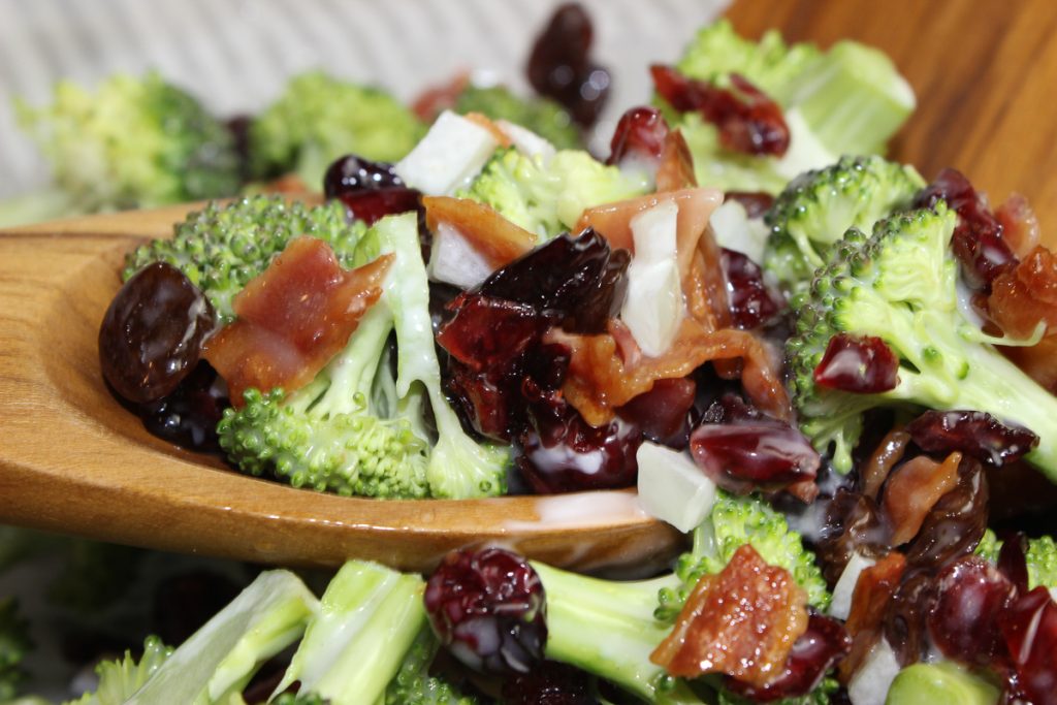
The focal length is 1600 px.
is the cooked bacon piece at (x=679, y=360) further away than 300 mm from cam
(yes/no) no
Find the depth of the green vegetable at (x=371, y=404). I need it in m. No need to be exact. About 0.19 m.
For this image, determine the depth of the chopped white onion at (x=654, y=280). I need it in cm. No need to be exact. Maybe 18 cm.
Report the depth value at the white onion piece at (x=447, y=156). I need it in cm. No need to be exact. Its depth is about 20 cm.
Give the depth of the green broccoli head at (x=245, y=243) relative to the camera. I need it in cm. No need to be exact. Approximately 19 cm.
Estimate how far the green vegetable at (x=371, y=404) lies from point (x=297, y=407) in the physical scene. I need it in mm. Somewhere around 11 mm.
